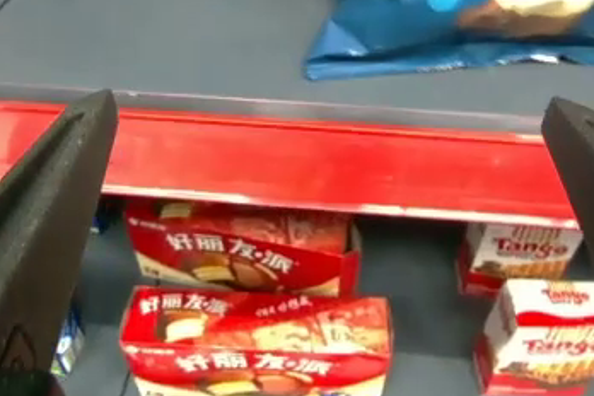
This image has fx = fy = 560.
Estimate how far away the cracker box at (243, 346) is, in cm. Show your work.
Physical size ≈ 24.0 cm
Endpoints: (121, 341), (389, 354)
Size in pixels = √((389 − 121)² + (354 − 341)²) = 268 px
Depth = focal length × physical size ÷ size in pixels = 560 × 24.0 ÷ 268 = 50.1 cm
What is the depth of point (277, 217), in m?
0.575
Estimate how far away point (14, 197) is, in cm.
9.0
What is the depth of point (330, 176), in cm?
26.1
